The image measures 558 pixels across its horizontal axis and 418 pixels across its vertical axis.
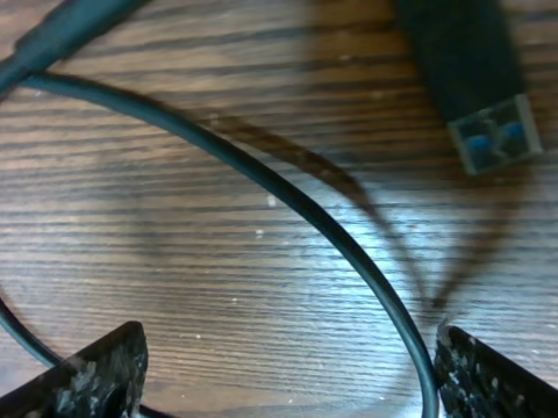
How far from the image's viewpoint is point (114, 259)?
11.6 centimetres

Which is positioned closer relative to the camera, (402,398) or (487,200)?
(487,200)

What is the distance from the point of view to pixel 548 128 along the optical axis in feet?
0.225

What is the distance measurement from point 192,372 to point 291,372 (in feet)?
0.127

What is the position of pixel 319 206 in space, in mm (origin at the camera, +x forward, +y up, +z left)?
(89, 1, -10)

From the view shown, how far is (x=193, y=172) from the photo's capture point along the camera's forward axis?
93mm

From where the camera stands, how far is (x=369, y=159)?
0.264ft

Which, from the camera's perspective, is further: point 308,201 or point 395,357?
point 395,357

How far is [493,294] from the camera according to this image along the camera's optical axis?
0.091m

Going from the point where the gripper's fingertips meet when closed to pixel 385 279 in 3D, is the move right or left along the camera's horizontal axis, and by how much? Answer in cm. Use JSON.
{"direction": "right", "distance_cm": 2.4}

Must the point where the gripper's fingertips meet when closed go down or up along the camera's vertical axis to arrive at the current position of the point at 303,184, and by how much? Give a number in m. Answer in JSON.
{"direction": "up", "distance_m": 0.040}

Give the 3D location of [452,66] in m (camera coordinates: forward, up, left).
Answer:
(0.066, 0.026, -0.031)

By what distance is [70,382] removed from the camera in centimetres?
6.6

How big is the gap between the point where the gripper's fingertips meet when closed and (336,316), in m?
0.019

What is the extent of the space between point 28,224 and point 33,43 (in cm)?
5.7

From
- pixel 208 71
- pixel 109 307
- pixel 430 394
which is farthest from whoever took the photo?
pixel 109 307

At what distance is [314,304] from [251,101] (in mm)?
59

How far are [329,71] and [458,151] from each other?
31 mm

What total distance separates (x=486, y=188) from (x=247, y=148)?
0.052 meters

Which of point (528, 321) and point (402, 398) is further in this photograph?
point (402, 398)

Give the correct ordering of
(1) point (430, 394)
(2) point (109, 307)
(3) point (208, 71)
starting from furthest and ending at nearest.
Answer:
(2) point (109, 307) > (1) point (430, 394) > (3) point (208, 71)

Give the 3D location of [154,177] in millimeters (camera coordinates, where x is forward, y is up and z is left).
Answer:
(96, 8, 31)

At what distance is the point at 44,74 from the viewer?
87mm

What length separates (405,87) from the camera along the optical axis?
0.071m

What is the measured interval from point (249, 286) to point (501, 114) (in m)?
0.076

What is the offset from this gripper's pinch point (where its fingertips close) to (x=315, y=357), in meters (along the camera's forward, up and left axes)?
(0.025, -0.013, -0.009)

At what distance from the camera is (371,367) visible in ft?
0.381
